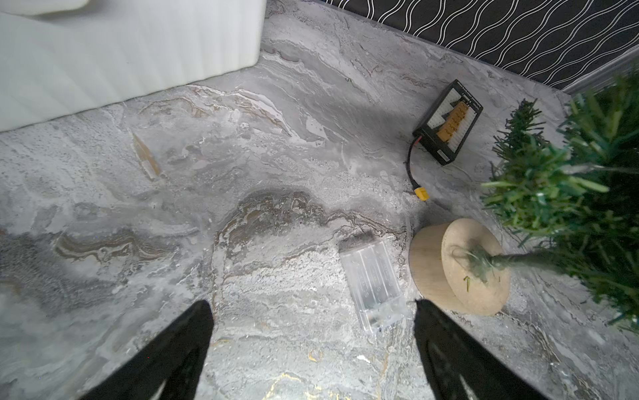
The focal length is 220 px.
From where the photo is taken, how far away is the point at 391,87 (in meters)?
0.36

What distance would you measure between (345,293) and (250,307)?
0.10 m

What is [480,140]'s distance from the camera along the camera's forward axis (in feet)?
1.27

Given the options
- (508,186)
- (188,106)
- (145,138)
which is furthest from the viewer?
(188,106)

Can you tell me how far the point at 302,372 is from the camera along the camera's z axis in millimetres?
206

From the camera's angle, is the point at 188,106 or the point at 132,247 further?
the point at 188,106

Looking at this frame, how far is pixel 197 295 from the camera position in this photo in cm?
20.0

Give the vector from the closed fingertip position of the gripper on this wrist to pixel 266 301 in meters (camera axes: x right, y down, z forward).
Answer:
(-0.047, 0.051, 0.119)

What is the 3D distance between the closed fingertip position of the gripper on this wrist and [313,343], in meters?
0.15

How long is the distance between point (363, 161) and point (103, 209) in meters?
0.28

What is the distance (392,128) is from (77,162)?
36.1 centimetres

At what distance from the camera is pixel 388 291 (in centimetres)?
23.5

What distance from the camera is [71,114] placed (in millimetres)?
211

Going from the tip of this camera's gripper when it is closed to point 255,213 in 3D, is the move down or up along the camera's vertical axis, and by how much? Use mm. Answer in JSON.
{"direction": "up", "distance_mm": 26}

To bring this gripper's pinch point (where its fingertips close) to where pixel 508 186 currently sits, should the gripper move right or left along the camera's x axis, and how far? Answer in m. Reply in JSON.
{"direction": "right", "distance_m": 0.106}

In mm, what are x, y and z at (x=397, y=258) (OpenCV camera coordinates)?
(101, 79, 272)

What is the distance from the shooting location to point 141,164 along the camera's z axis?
21.7 centimetres

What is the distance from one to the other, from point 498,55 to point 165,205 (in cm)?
68.6

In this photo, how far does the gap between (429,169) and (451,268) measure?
0.485 ft

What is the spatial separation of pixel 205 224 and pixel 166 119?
0.375 ft

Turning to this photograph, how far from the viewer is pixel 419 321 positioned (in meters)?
0.09

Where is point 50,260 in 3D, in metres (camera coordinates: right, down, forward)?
(-0.210, 0.054, 0.177)

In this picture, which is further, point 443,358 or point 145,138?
point 145,138

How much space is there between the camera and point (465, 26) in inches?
17.45

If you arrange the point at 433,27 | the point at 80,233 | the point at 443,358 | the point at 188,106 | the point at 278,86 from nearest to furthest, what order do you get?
the point at 443,358 → the point at 80,233 → the point at 188,106 → the point at 278,86 → the point at 433,27

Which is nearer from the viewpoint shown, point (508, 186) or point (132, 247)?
point (508, 186)

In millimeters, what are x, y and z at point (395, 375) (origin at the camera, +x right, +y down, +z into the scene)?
(83, 180, 231)
